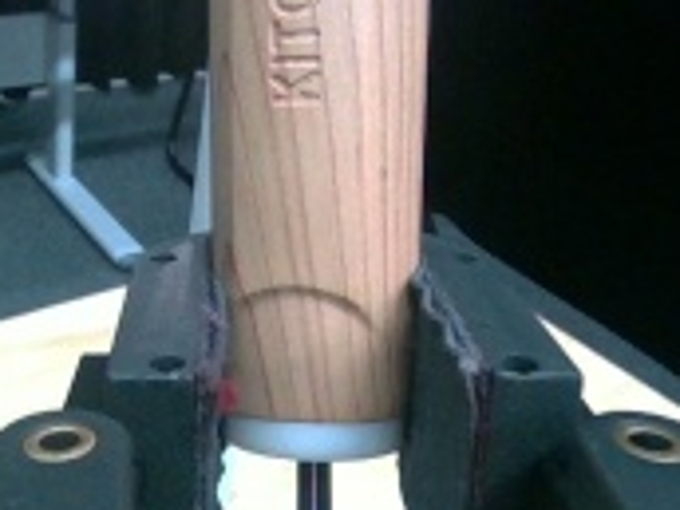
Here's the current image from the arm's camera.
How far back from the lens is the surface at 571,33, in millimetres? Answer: About 1331mm
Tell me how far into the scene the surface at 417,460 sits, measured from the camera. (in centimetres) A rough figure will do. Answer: About 10cm
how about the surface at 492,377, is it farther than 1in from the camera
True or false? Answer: True
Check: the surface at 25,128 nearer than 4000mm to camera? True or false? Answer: True
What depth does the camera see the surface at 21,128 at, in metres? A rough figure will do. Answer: About 2.10m
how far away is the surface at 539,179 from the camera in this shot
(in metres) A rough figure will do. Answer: About 1.42m
